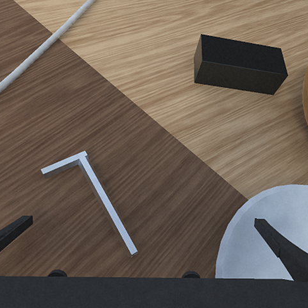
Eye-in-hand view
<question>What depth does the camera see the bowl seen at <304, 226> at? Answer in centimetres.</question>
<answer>14.3</answer>
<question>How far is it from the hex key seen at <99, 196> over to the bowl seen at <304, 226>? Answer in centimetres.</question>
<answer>11.5</answer>
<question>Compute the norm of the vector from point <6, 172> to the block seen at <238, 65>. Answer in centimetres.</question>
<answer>16.3</answer>
